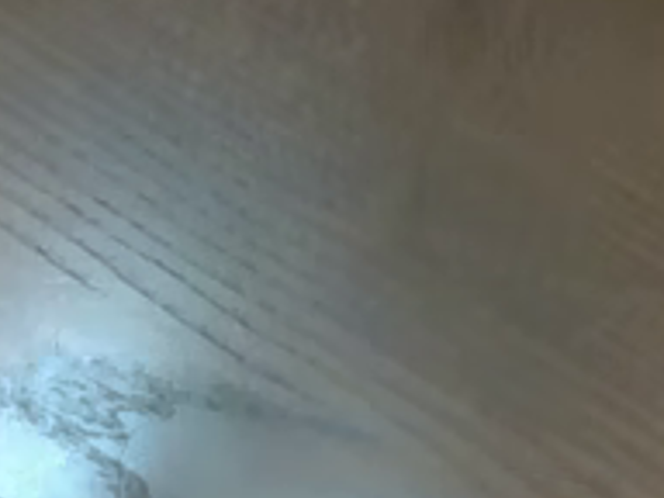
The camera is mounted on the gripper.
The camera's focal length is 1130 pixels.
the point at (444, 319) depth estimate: 33 centimeters
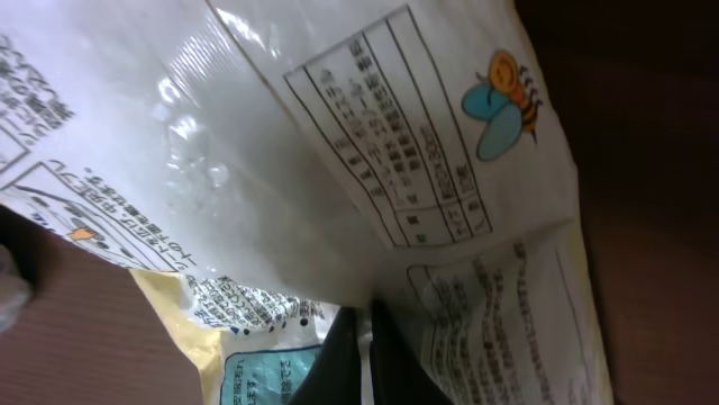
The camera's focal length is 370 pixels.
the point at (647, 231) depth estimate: 10 centimeters
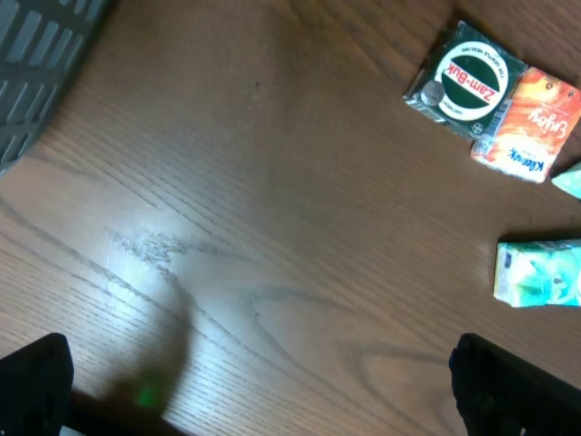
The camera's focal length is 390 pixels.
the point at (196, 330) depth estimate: 34 centimeters
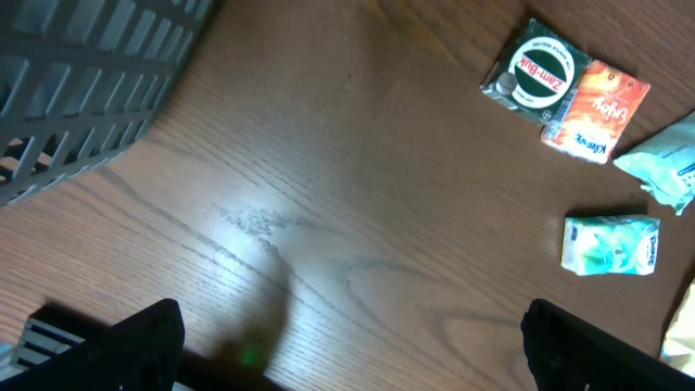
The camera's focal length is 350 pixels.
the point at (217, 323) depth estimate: 35 centimeters
